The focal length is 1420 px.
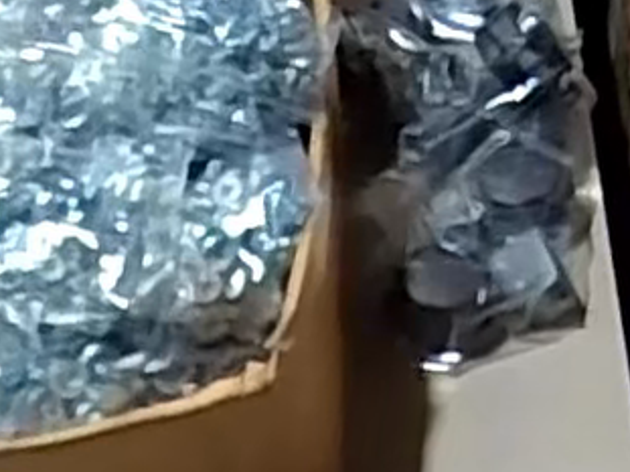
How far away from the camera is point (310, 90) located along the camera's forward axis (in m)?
0.60

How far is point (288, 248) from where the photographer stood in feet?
1.84

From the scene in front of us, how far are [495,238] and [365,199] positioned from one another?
0.09 metres

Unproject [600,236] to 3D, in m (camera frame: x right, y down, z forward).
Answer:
(0.146, 0.000, 0.725)

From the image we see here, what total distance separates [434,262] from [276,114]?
11.7 centimetres

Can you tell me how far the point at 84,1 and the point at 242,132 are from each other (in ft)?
0.43

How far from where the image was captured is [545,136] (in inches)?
28.41

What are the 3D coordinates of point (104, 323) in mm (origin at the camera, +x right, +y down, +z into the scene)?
(-77, 31, 525)

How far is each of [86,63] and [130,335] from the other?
134 mm

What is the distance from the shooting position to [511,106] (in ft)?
2.34

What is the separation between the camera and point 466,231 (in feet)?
2.22

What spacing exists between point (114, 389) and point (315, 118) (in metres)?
0.14

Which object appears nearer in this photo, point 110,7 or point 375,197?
point 110,7

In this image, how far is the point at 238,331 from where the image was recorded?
0.54 m

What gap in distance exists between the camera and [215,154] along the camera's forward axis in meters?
0.58

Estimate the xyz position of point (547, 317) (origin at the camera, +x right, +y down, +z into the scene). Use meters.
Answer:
(0.110, 0.038, 0.672)

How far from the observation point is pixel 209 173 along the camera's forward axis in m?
0.58

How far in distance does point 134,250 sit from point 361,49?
234 mm

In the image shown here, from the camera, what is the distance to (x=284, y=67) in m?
0.60
